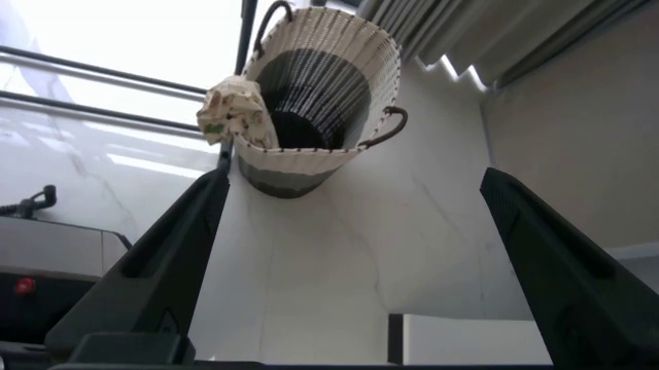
The distance from the camera to the spot at pixel [279, 227] comes out to 107.3 cm.
The distance from the camera to the spot at pixel [345, 265] comes out to 111.3 cm.
The distance from the camera to the spot at pixel [338, 93] comes out to 108.3 cm.
The distance from the camera to the spot at pixel [246, 265] comes out to 100.6 cm.
